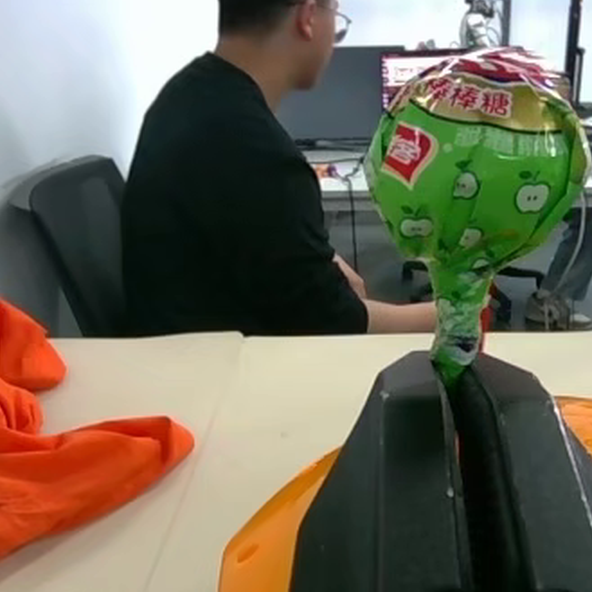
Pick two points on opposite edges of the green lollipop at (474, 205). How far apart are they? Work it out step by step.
Actual span ≈ 2.8 cm
Edge pixels: (373, 139), (537, 246)
Span in pixels = √((537 - 373)² + (246 - 139)²) = 196 px
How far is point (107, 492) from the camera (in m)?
0.485
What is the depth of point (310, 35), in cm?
96.0
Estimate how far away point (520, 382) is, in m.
0.090
